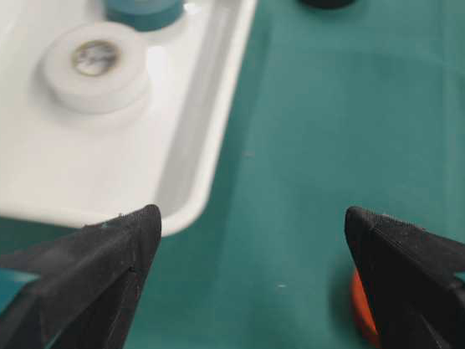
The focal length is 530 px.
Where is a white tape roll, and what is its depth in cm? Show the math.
Position in the image: (94, 66)
Endpoints: (44, 71), (145, 65)
Apparent size = √((145 − 44)² + (71 − 65)²) = 101 px
Physical size ≈ 7.4 cm
Depth = focal length × physical size / apparent size = 530 × 7.4 / 101 = 38.8 cm
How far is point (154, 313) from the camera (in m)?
0.325
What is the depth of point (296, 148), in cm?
39.0
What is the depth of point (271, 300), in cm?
33.2
